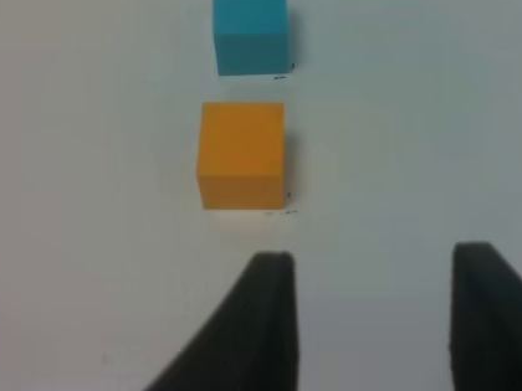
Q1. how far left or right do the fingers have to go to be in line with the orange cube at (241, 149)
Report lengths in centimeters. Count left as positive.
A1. +4.4

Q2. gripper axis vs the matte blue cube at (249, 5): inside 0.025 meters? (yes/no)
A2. No.

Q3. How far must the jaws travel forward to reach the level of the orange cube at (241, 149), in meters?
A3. 0.226

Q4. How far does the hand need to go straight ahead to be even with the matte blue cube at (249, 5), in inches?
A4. 11.9

